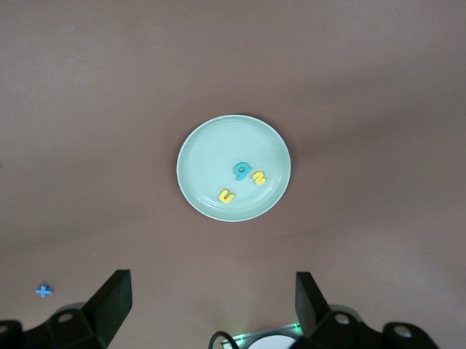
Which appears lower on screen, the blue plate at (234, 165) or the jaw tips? The jaw tips
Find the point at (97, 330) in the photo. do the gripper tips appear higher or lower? Higher
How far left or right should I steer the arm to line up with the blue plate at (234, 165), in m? Right 0.013 m
